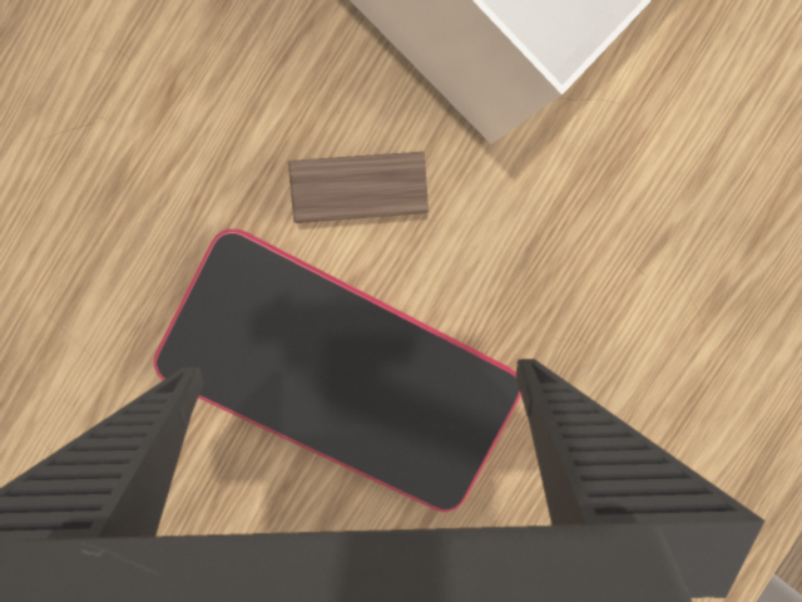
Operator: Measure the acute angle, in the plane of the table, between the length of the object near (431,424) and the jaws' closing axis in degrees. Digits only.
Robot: 29
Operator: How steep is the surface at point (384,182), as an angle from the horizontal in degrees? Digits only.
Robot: 0
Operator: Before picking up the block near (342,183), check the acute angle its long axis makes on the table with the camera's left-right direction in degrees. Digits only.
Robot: 5
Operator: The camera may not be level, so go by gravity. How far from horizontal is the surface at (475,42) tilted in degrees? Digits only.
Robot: 90
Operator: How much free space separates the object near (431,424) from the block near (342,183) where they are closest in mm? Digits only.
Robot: 14
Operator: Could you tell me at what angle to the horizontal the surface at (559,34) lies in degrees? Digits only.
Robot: 0
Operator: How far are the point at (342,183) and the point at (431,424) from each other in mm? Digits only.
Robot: 117
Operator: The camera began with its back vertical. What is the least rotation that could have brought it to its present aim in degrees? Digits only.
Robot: 83
